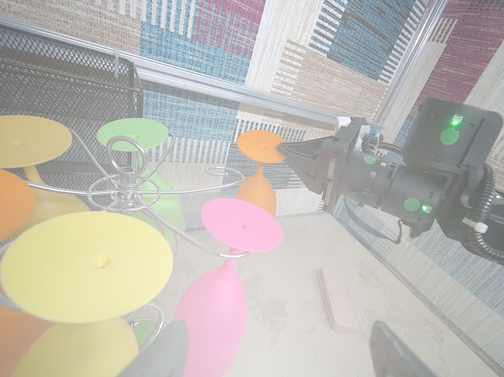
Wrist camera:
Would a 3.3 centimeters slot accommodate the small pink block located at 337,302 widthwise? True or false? False
